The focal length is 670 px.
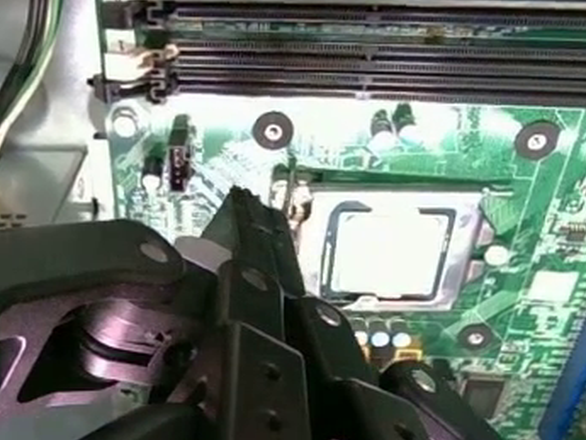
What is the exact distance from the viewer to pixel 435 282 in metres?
0.227

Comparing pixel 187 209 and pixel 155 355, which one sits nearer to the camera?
pixel 155 355

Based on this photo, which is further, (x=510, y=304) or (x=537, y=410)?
(x=537, y=410)

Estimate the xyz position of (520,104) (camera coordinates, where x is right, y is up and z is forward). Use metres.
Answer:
(0.062, 0.031, 0.198)

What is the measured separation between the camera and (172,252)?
0.116 meters

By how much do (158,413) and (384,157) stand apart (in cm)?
13.7

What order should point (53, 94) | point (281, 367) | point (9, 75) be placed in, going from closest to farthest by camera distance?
point (281, 367) → point (9, 75) → point (53, 94)

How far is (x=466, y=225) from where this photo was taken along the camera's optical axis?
0.215 metres

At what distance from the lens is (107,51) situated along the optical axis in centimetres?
17.3

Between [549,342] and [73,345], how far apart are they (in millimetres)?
188

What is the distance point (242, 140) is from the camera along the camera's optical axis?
0.664ft

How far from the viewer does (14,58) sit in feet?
0.640

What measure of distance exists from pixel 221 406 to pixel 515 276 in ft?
0.556

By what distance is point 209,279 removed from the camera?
125 mm

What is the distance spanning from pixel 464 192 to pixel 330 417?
12.2 centimetres

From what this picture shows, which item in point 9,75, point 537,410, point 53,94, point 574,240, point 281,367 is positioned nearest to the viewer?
point 281,367

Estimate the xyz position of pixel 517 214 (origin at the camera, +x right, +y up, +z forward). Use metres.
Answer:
(0.068, 0.001, 0.219)

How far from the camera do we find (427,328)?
242mm

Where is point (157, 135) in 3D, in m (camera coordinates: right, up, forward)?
(-0.041, 0.025, 0.201)

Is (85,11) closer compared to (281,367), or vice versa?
(281,367)

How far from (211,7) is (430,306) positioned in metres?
0.121

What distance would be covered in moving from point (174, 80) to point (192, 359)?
0.313 ft

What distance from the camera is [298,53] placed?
0.186m
